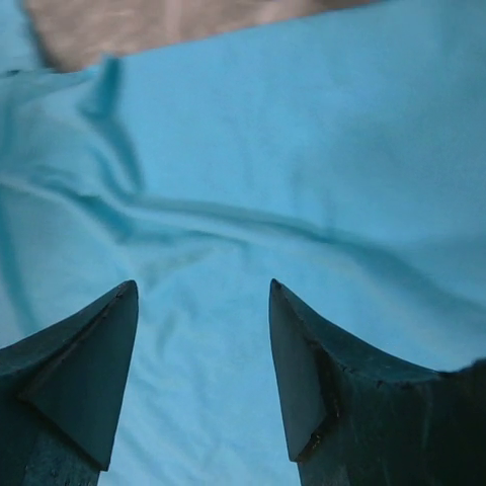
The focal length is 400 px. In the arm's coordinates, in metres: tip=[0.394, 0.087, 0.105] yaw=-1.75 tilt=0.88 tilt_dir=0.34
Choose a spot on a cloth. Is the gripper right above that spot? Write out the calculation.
Cloth: at (339, 154)
Going straight down, the gripper lands at: (289, 254)
Gap right in the image ≈ 0.026 m
Gap up in the image ≈ 0.054 m
Image right, in the arm's axes = (cos(yaw), sin(yaw)) = (cos(-1.75), sin(-1.75)) = (-0.178, -0.984)
Image up, in the arm's axes = (-sin(yaw), cos(yaw)) = (0.984, -0.178)
Move = gap right · image right + gap up · image up = 0.026 · (-0.178, -0.984) + 0.054 · (0.984, -0.178) = (0.049, -0.035) m
New position = tip + move = (0.394, 0.087) + (0.049, -0.035) = (0.443, 0.052) m
Length of the move = √(0.049² + (-0.035)²) = 0.060 m
Lined up (within 0.02 m)? 0.060 ≥ 0.02, so no
